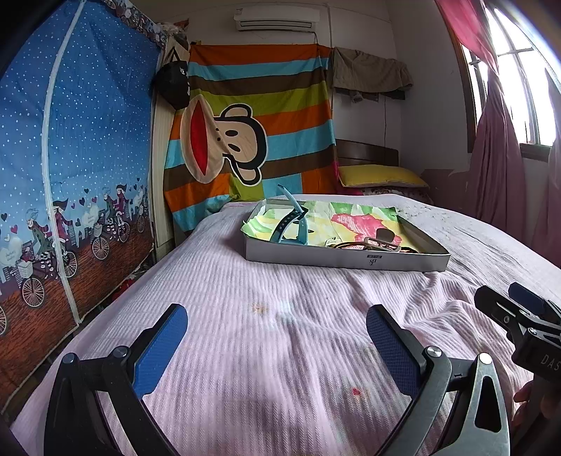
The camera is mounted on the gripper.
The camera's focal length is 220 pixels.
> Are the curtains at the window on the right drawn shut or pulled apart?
Pulled apart
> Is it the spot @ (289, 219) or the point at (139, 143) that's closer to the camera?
Comparing the spot @ (289, 219) and the point at (139, 143), the smaller distance from the camera belongs to the spot @ (289, 219).
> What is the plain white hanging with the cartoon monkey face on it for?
The hanging with the monkey face isn't plain white; it has colourful stripes, and its purpose isn't clear from the photo.
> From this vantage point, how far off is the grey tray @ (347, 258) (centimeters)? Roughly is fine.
The distance between the lens and the grey tray @ (347, 258) is 28 centimeters.
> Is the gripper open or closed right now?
Open
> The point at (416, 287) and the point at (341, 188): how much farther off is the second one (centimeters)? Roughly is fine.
The point at (341, 188) sits deeper in the scene than the point at (416, 287), by 107 centimeters.
